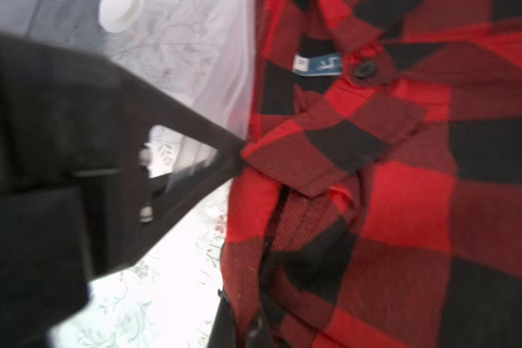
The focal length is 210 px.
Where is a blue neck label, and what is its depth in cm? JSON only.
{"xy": [324, 65], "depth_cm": 14.7}
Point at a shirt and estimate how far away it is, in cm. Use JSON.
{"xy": [382, 252], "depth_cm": 11.5}
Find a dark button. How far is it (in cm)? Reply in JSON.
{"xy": [365, 69], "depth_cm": 13.2}
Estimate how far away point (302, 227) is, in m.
0.119
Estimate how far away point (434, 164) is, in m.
0.113
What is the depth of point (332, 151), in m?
0.122
